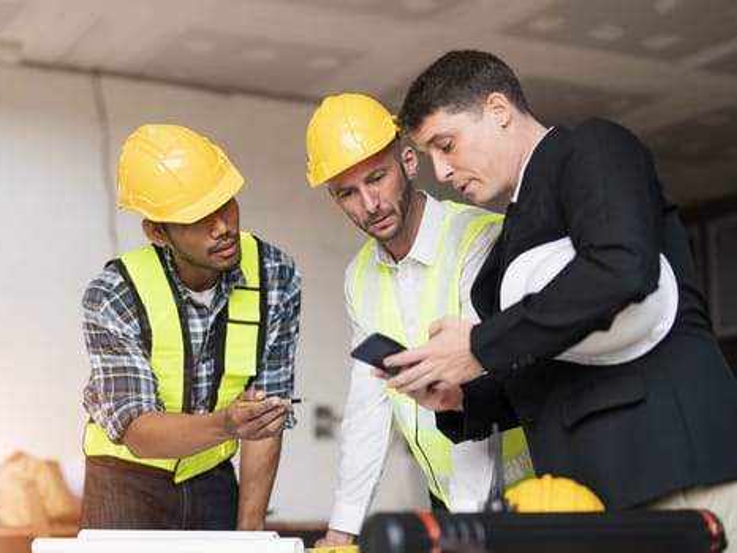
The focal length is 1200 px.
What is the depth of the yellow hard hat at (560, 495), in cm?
141.5
